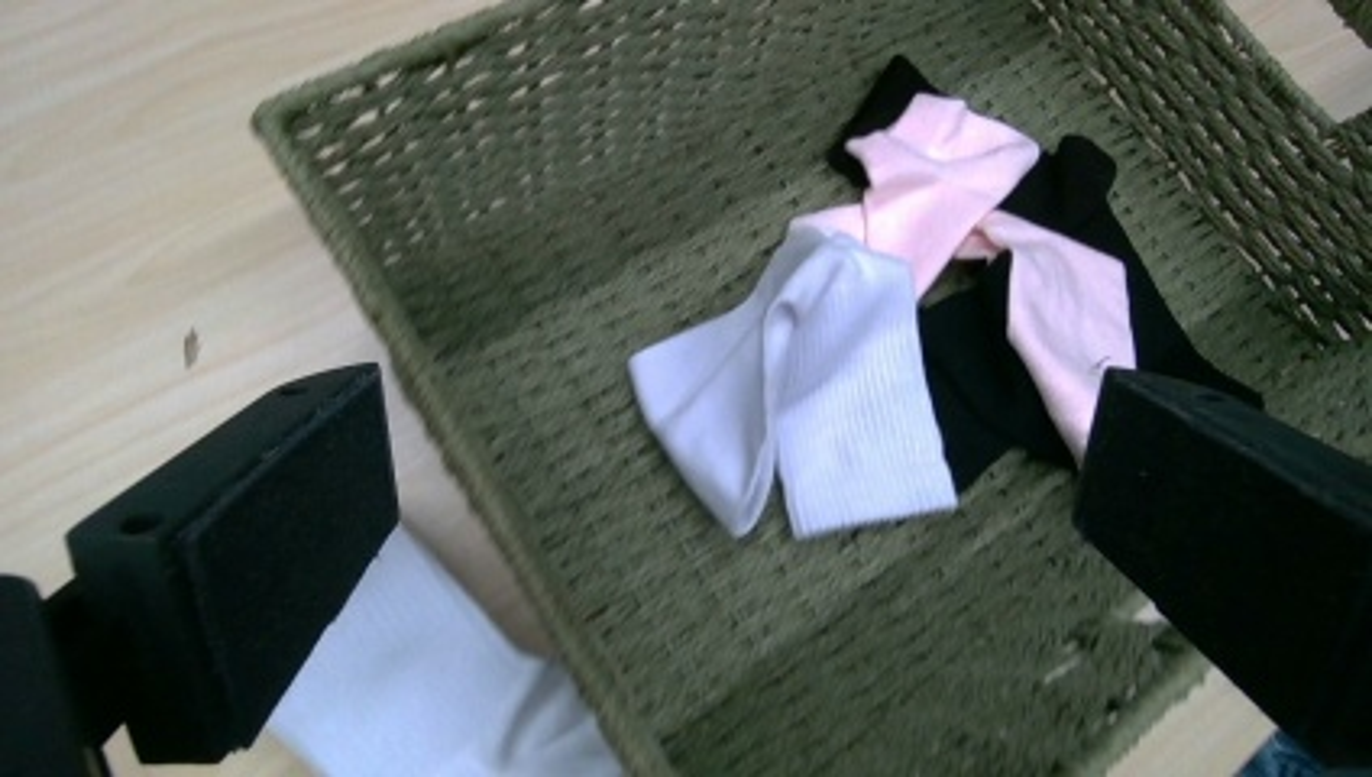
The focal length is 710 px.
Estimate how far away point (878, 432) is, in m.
0.291
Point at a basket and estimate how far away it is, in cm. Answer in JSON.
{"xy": [554, 169], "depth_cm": 29.0}
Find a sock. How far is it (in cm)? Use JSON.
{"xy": [774, 360], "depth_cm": 25.1}
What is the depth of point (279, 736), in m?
0.248
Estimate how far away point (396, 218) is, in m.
0.254
